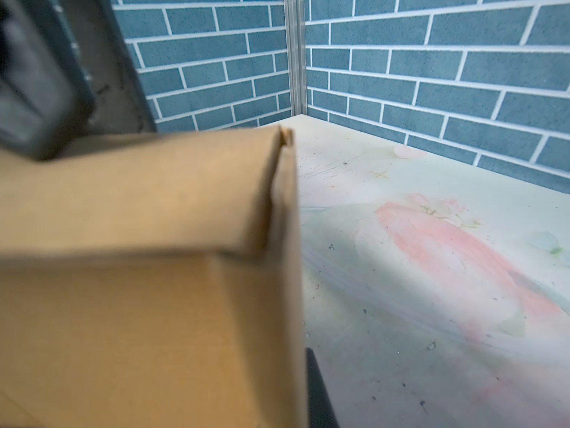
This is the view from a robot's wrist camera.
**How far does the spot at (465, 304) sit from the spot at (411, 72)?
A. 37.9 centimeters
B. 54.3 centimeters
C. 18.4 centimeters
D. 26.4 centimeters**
A

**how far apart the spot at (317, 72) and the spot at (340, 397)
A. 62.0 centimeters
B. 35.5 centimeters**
A

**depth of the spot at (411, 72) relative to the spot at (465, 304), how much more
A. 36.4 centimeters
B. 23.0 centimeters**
B

